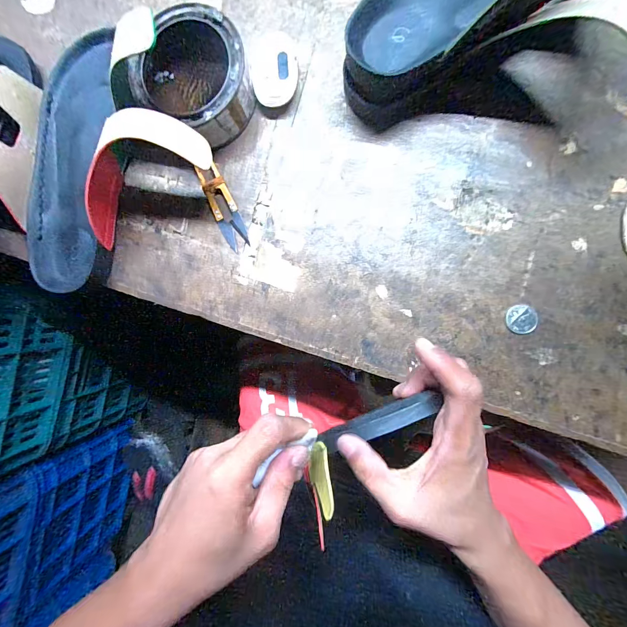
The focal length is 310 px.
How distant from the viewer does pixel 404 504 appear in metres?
0.218

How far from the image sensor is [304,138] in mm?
302

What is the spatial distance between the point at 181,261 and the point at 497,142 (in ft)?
1.016

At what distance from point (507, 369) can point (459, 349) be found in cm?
4.1

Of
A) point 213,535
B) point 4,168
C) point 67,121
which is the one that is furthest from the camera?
point 67,121

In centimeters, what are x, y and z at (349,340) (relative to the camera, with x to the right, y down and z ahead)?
(3.2, 2.6, 29.8)

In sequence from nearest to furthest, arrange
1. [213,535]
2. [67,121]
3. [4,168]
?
[213,535], [4,168], [67,121]

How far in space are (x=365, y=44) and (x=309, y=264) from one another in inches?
6.97

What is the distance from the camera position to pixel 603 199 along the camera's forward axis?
0.277 metres

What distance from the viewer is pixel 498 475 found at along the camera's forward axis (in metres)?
0.431

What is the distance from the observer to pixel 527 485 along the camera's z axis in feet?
1.366

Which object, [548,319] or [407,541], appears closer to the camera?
[548,319]

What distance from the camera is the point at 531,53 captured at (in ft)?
0.931

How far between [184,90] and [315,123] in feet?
0.421

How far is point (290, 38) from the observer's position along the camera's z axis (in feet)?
0.983

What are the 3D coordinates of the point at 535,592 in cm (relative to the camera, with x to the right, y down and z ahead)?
(16.6, 21.1, 24.5)

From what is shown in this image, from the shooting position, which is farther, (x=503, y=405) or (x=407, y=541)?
(x=407, y=541)

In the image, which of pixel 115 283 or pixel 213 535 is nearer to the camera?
pixel 213 535

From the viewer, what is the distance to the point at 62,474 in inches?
23.94

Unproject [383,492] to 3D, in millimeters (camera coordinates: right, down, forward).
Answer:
(47, 125, 220)

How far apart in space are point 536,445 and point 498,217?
12.13 inches

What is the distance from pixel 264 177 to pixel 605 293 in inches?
12.23

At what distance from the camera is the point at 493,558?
23.0cm
